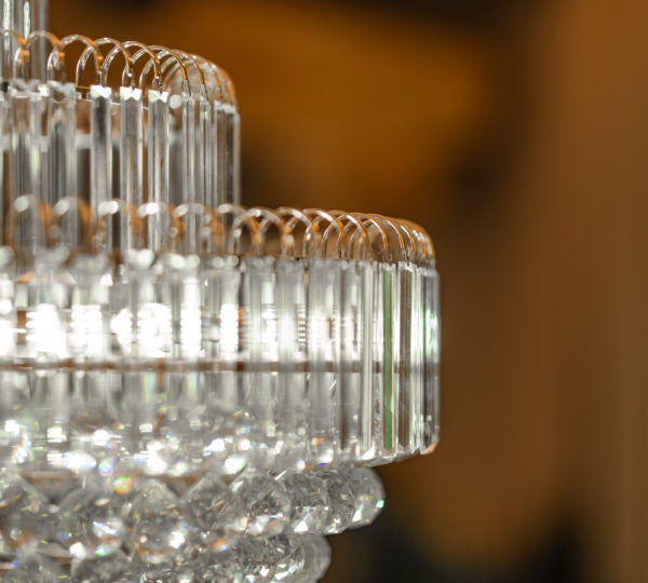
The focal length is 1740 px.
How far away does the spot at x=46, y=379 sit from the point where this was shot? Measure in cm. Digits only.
80.1
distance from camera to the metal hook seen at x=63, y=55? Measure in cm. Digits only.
91.3
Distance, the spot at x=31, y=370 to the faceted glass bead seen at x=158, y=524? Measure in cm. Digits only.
10.0
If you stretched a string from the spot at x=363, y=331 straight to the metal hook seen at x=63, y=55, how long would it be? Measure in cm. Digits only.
21.5
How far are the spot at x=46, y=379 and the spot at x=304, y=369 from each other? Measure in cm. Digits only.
12.9
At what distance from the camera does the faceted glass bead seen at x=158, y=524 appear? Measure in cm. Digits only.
83.9
